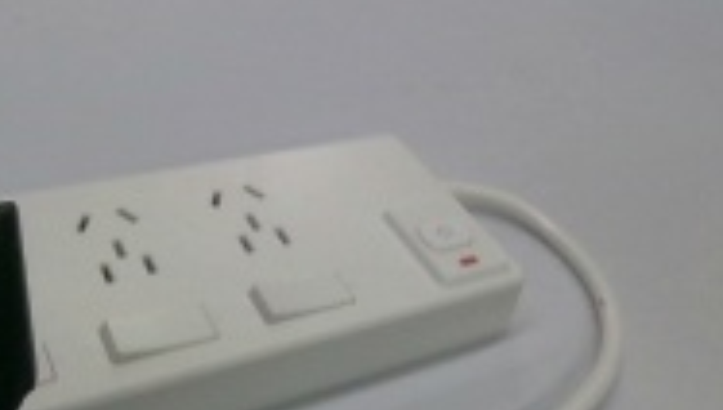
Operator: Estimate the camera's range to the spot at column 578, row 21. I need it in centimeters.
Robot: It's about 51.2 centimeters away.
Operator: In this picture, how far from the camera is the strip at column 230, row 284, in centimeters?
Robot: 24.5 centimeters or so.
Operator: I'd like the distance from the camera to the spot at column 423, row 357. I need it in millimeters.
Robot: Estimated at 272 millimeters.
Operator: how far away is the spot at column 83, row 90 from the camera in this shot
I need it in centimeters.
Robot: It's about 35.1 centimeters away.
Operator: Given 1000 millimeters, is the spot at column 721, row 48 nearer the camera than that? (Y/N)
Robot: Y
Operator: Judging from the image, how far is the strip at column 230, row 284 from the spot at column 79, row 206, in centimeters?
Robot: Best guess: 5.6 centimeters.
